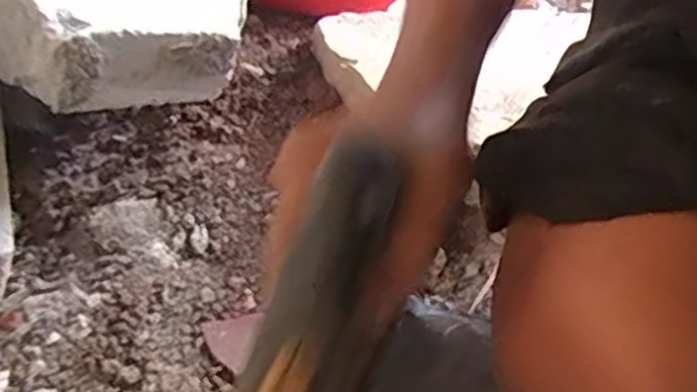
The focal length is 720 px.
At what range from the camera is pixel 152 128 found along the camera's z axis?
0.703 metres

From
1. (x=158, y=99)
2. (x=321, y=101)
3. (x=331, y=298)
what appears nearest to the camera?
(x=331, y=298)

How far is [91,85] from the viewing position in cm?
52.8

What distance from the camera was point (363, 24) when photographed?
772mm

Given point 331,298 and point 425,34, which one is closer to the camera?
point 331,298

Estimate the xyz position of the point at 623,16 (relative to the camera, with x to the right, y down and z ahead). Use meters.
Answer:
(0.176, -0.115, 0.431)

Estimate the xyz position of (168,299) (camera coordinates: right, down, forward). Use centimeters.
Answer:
(-14.2, 8.2, 62.0)

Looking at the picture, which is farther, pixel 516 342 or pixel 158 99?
pixel 158 99

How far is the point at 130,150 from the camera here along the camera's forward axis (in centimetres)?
69.8

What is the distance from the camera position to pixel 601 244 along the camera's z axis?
27.7 cm

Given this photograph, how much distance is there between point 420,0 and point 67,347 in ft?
1.331

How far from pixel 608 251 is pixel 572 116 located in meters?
0.093

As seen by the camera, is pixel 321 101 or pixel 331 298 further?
pixel 321 101

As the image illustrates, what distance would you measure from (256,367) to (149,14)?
0.371 m

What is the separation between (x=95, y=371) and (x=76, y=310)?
0.180 feet

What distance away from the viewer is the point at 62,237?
0.659 meters

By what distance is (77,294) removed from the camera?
618mm

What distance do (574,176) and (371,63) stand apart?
429mm

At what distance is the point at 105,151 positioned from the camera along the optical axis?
704 mm

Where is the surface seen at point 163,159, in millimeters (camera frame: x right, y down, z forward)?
(-165, -36, 683)

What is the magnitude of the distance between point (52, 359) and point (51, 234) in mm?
125

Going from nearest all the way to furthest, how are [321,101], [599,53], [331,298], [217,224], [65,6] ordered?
[331,298]
[599,53]
[65,6]
[217,224]
[321,101]

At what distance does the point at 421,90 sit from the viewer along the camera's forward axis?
0.329 m
